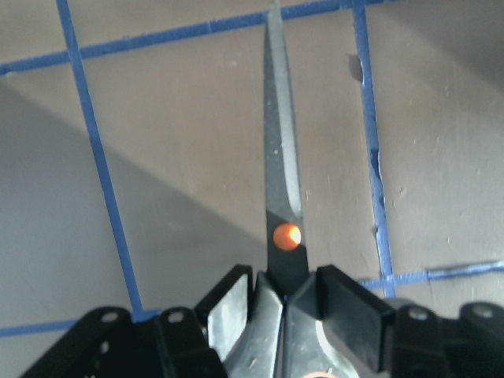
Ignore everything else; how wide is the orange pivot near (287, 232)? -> 0.010 meters
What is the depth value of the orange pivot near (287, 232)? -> 0.140 meters
